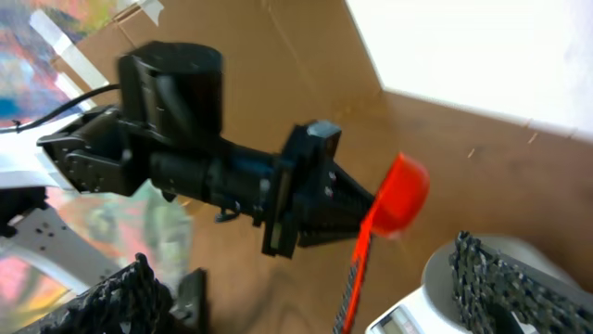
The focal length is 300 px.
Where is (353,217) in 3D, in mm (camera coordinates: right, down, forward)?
(45, 39, 224)

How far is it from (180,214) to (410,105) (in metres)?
0.828

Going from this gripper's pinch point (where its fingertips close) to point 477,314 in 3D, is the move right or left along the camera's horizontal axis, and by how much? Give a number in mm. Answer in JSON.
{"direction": "right", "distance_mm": 47}

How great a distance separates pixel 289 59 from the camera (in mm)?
949

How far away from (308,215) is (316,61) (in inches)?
33.18

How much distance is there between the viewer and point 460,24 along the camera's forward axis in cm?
57.5

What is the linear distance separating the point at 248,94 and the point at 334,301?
0.685m

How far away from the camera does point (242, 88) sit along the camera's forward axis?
3.106ft

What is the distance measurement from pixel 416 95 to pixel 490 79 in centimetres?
29.5

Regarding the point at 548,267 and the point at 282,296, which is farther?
the point at 282,296

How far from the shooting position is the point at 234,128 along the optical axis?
98.5cm

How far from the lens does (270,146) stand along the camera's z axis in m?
1.033

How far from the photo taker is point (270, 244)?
0.792 ft

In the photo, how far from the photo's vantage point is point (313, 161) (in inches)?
9.36

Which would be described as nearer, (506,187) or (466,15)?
(506,187)

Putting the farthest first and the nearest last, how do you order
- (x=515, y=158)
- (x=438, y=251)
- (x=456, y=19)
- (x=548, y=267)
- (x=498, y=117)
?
(x=498, y=117), (x=456, y=19), (x=515, y=158), (x=438, y=251), (x=548, y=267)

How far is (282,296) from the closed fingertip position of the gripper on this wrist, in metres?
0.495

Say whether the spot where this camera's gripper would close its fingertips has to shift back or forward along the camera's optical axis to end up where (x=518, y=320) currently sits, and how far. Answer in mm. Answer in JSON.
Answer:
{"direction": "back", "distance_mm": 34}

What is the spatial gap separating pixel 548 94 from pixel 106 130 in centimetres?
63.1

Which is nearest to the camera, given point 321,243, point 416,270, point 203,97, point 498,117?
point 203,97

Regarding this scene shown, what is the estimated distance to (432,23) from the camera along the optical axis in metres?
0.645

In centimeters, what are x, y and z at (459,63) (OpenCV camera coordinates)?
(35.4, -21.8, 63.9)

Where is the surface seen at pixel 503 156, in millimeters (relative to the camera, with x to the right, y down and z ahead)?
(380, -16, 540)

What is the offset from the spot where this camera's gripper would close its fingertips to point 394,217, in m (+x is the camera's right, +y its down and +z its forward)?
(0.068, 0.000, 0.107)

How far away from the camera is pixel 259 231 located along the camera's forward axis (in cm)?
74.5

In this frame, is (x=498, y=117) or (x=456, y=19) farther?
(x=498, y=117)

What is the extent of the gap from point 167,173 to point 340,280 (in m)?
0.374
